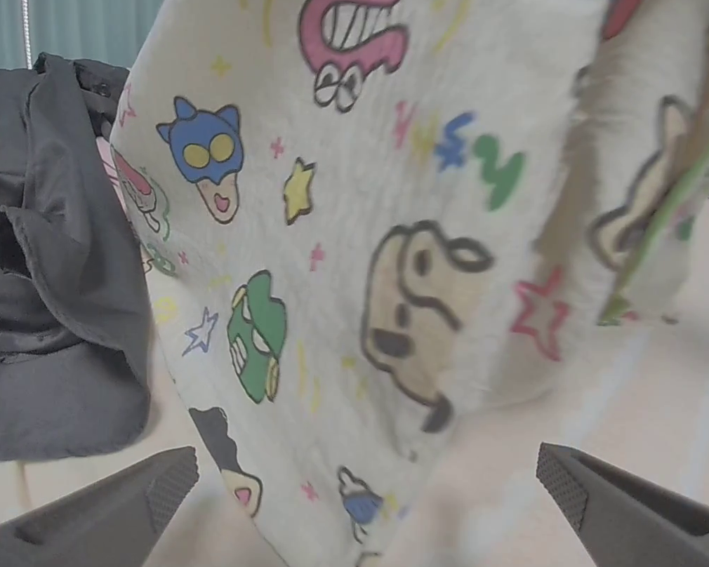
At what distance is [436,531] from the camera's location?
128 mm

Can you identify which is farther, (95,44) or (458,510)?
(95,44)

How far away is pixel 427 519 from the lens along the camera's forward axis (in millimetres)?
132

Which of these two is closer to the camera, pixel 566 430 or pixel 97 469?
pixel 97 469

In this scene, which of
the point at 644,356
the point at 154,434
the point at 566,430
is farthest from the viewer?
the point at 644,356

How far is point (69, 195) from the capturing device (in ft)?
0.496

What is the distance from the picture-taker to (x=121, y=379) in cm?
14.8

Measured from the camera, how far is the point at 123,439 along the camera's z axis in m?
0.135

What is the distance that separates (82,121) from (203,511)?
0.904ft

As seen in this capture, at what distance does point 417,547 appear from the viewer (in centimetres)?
12.3

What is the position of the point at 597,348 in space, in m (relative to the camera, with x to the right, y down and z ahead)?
(0.173, 0.048, 0.228)

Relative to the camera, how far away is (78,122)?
0.707 feet

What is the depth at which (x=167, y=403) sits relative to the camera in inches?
6.15

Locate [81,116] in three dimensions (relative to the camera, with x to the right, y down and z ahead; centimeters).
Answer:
(-21.0, -12.6, 22.3)

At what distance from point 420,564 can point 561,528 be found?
0.221ft

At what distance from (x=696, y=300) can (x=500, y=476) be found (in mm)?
350

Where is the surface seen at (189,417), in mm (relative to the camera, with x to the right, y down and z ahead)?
(-75, 61, 153)

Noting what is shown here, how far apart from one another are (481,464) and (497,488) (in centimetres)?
1.3

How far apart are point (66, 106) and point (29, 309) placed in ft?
0.535

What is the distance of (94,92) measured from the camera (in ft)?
0.892

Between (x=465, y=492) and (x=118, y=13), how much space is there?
156.4 centimetres

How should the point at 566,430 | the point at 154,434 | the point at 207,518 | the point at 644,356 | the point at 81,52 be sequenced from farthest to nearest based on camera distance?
1. the point at 81,52
2. the point at 644,356
3. the point at 566,430
4. the point at 154,434
5. the point at 207,518

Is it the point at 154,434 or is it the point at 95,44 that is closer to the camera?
the point at 154,434
